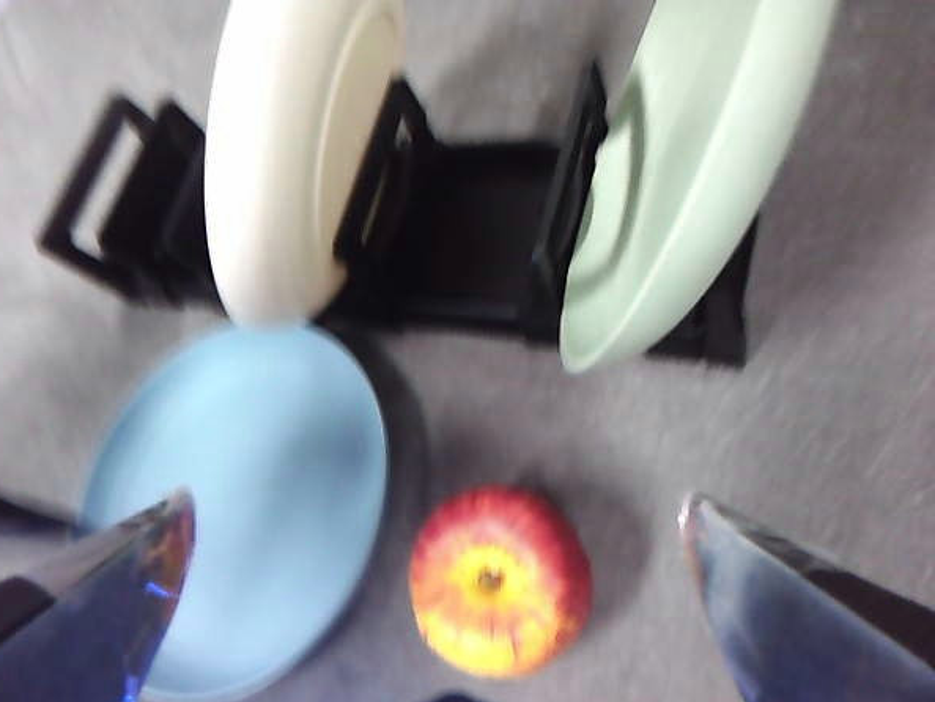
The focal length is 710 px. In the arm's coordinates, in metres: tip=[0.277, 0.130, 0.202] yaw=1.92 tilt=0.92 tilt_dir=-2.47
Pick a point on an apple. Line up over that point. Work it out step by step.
Apple: pixel (498, 581)
Going straight down, the gripper lands at: (617, 643)
Error right in the picture ≈ -0.032 m
Error up in the picture ≈ 0.016 m
Picture right, in the arm's axes = (cos(yaw), sin(yaw)) = (cos(1.92), sin(1.92)) = (-0.342, 0.940)
Picture up, in the arm's axes = (-sin(yaw), cos(yaw)) = (-0.940, -0.342)
Move = error right × picture right + error up × picture up = -0.032 × (-0.342, 0.940) + 0.016 × (-0.940, -0.342) = (-0.004, -0.036) m
Goal = tip + move = (0.277, 0.130) + (-0.004, -0.036) = (0.273, 0.094) m
Distance to move = √((-0.004)² + (-0.036)²) = 0.036 m
Lined up already (within 0.02 m)? 0.036 ≥ 0.02, so no
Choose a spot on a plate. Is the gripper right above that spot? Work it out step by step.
Plate: pixel (244, 504)
Going straight down, the gripper lands at: (617, 643)
Error right in the picture ≈ -0.192 m
Error up in the picture ≈ 0.078 m
Picture right, in the arm's axes = (cos(yaw), sin(yaw)) = (cos(1.92), sin(1.92)) = (-0.342, 0.940)
Picture up, in the arm's axes = (-sin(yaw), cos(yaw)) = (-0.940, -0.342)
Move = error right × picture right + error up × picture up = -0.192 × (-0.342, 0.940) + 0.078 × (-0.940, -0.342) = (-0.008, -0.207) m
Goal = tip + move = (0.277, 0.130) + (-0.008, -0.207) = (0.269, -0.077) m
Distance to move = √((-0.008)² + (-0.207)²) = 0.207 m
Lined up (within 0.02 m)? 0.207 ≥ 0.02, so no
